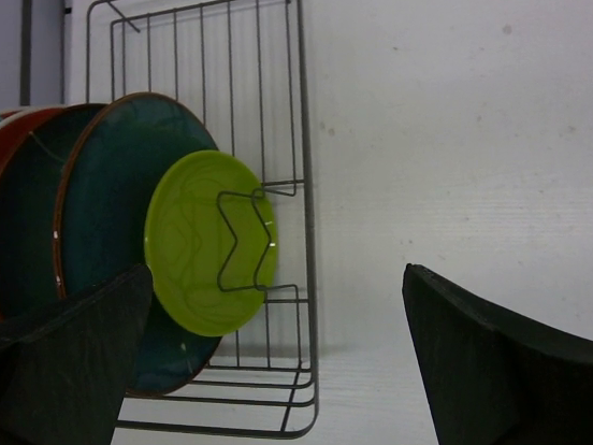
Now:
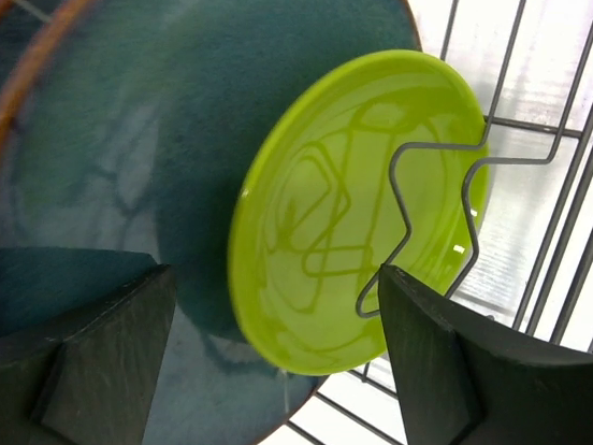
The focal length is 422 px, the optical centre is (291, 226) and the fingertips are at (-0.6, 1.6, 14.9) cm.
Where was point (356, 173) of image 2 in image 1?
[200, 221]
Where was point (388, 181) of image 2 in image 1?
[219, 213]
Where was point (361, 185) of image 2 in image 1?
[206, 227]
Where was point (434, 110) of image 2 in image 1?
[231, 178]
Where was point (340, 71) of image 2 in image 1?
[177, 163]
